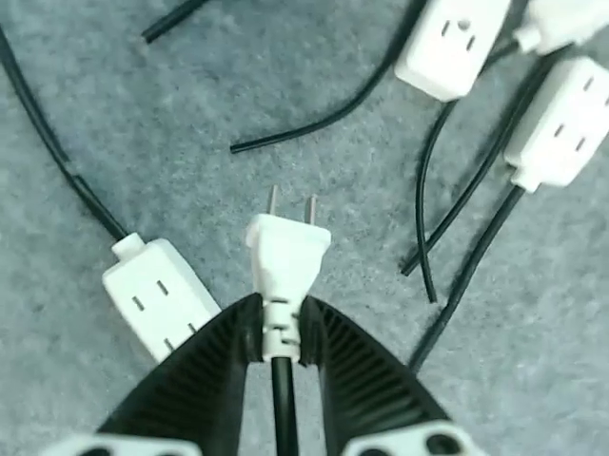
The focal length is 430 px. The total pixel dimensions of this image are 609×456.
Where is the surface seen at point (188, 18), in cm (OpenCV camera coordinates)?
(-5.1, -8.5, 17.5)

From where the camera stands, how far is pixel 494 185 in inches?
7.87

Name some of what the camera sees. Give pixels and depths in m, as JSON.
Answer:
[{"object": "white two-prong plug", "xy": [285, 252], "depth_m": 0.129}, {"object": "white outlet socket", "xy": [157, 294], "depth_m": 0.173}]

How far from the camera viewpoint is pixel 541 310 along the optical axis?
212mm

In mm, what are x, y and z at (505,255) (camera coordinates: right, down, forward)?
(91, 13, 206)

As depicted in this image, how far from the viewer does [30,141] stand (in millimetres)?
177

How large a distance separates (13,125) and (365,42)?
0.150m

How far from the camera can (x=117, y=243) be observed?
17.7cm

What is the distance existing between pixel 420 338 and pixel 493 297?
4.1 centimetres

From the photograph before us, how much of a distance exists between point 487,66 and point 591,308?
130mm

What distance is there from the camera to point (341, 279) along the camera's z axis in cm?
19.9

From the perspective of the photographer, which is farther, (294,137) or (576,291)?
(576,291)

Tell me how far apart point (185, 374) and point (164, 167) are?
11.4cm

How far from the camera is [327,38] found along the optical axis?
0.182m

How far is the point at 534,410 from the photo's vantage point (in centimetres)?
22.0

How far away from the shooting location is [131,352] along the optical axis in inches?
7.68

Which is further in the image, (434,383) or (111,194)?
(434,383)
